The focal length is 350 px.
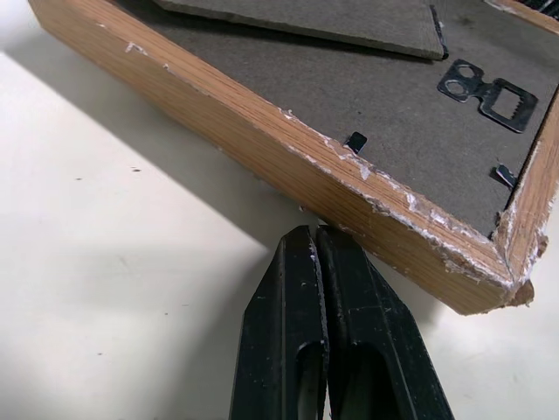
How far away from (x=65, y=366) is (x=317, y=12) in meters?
0.13

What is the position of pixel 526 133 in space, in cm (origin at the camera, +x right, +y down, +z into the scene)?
(7.8, -2.5, 10.8)

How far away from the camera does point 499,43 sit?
13.6cm

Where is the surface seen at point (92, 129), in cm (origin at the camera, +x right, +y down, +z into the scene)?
(-6.7, -2.9, 12.2)

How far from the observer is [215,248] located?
0.10 metres

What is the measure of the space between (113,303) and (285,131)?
0.07 metres

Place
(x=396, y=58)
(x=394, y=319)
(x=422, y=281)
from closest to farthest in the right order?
(x=394, y=319), (x=422, y=281), (x=396, y=58)

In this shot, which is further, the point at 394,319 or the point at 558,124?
the point at 558,124

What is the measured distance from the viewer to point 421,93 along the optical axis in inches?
4.44

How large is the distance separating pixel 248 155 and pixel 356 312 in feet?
0.17

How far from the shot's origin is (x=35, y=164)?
113 mm

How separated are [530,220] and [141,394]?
0.347 feet

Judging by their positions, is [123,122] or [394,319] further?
[123,122]

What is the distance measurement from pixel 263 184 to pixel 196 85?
0.04m

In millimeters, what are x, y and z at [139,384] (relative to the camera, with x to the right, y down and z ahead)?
(-34, 42, 83)

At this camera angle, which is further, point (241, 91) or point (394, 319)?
point (241, 91)

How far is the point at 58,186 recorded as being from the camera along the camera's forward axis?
109 millimetres

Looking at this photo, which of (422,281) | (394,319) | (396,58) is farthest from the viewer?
(396,58)

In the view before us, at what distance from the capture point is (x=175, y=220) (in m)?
0.11

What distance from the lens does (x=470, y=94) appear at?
4.58 inches

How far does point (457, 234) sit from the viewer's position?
0.08 metres

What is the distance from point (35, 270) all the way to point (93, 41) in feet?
0.23

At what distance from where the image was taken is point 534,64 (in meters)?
0.13
